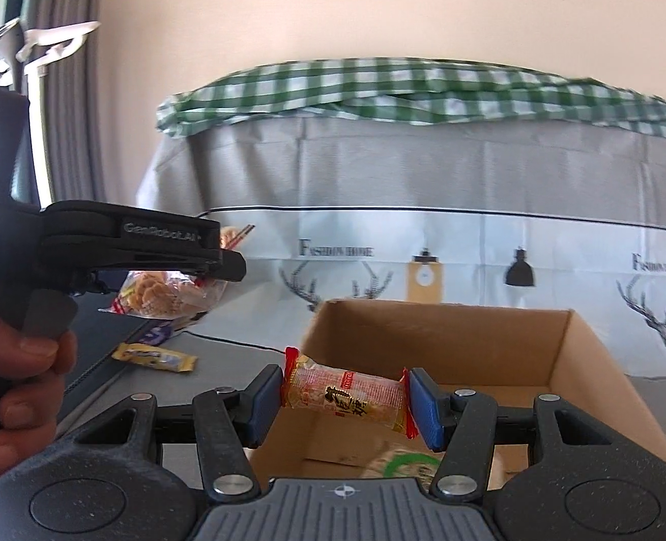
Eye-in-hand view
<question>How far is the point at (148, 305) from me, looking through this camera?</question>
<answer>0.221 meters</answer>
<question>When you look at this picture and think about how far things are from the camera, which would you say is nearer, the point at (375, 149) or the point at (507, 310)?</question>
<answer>the point at (507, 310)</answer>
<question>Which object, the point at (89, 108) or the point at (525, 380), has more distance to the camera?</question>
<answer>the point at (89, 108)</answer>
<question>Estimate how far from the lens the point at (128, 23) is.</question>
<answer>0.803 meters</answer>
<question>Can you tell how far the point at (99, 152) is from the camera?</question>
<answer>0.940 meters</answer>
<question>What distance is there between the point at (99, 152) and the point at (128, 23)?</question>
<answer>0.396 meters</answer>
